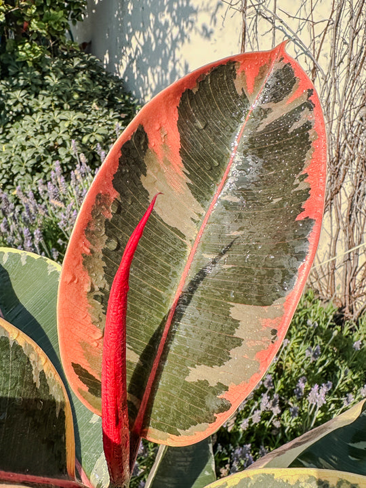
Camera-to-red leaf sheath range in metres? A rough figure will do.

Approx. 0.26 m.

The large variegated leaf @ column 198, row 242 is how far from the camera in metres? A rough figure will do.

Approx. 0.31 m.

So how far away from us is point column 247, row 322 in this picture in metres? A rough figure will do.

Approx. 0.29 m.

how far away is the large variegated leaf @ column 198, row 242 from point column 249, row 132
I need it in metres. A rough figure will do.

Approx. 0.06 m.

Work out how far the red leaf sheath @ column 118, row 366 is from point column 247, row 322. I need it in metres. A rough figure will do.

Approx. 0.06 m.

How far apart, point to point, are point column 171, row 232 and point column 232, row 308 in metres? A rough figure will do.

Approx. 0.05 m.

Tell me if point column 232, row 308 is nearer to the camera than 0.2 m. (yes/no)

No.

